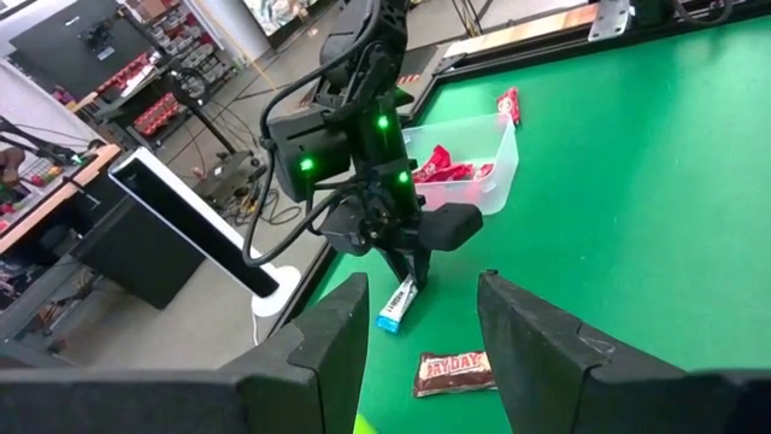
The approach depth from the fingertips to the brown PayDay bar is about 18.0 cm.
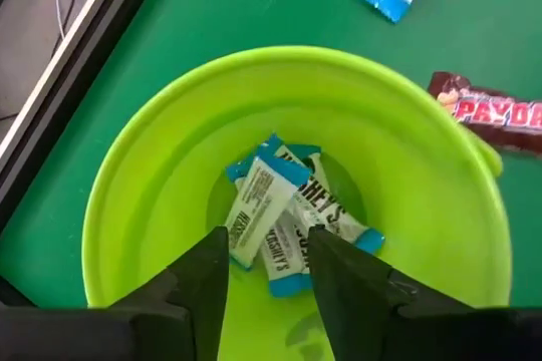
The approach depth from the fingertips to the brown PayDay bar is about 8.8 cm.
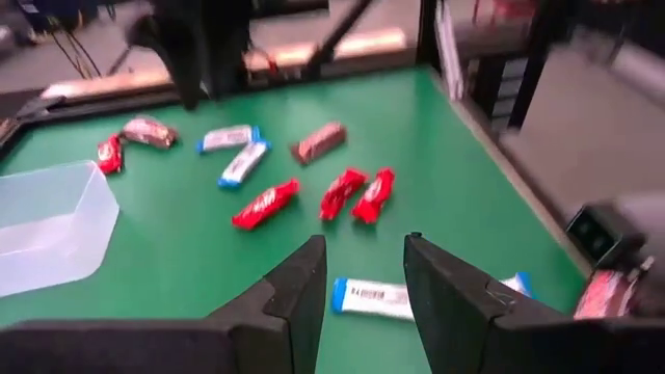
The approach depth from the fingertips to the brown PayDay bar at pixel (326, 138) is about 35.5 cm.
